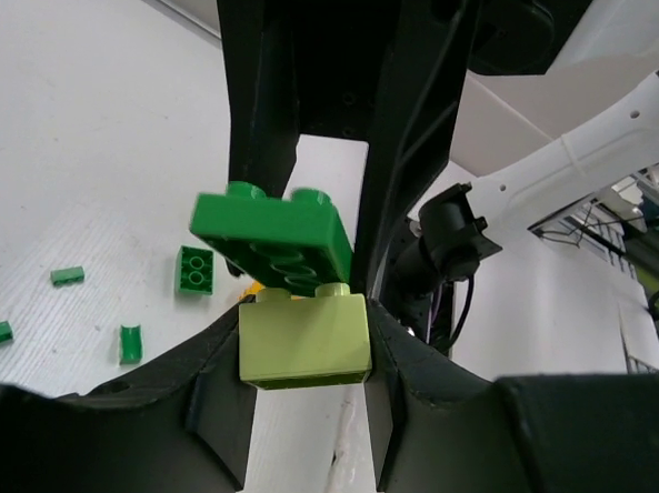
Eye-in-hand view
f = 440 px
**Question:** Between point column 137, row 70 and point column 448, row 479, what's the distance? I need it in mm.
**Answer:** 594 mm.

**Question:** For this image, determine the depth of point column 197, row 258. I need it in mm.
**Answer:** 415 mm.

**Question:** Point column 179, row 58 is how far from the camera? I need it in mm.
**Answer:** 580 mm.

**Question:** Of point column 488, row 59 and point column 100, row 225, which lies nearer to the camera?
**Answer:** Point column 488, row 59.

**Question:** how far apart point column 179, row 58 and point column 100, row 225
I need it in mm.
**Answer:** 289 mm.

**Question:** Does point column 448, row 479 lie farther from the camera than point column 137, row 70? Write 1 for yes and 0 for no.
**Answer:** 0

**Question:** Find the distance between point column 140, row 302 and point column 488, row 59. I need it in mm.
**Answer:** 334 mm.

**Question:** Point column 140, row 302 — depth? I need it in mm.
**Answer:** 388 mm.

